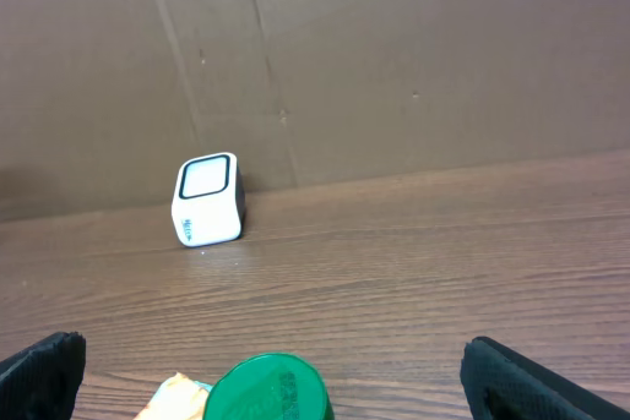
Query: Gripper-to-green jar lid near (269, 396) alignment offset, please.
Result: Left by 0.3 cm, down by 10.1 cm
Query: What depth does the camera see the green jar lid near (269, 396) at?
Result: 20.4 cm
